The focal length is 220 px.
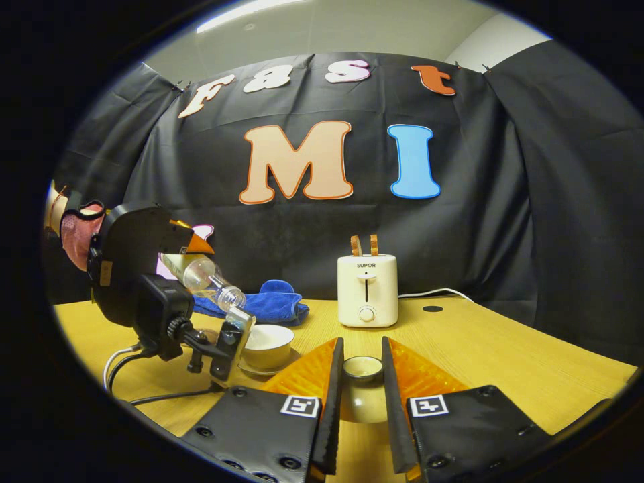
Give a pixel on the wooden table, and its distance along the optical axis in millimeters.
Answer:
(506, 362), 166 millimeters

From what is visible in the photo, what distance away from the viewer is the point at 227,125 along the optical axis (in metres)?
0.714

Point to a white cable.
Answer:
(107, 365)

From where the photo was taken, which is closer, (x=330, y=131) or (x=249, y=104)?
(x=330, y=131)

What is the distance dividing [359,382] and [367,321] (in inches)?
12.50

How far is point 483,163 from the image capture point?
0.534 metres

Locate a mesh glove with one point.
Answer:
[73,235]

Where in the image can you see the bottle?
(207, 278)

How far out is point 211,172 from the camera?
0.736 meters

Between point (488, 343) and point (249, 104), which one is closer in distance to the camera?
point (488, 343)

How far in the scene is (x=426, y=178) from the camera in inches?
23.59

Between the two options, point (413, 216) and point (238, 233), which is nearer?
point (413, 216)

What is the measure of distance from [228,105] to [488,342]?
4.071ft

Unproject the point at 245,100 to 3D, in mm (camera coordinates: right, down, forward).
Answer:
(-371, -680, 702)

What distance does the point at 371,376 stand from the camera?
10.3cm

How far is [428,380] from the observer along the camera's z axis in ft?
0.249

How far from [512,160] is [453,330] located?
70.2 cm

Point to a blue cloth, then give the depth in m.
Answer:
(271, 302), 0.489 m

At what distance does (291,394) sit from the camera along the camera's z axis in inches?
2.96

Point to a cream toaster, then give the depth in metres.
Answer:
(368, 289), 0.409 metres

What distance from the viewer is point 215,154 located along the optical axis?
72.7 centimetres

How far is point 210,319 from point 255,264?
0.988 ft

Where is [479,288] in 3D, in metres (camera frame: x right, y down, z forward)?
(0.527, 0.182, 0.565)
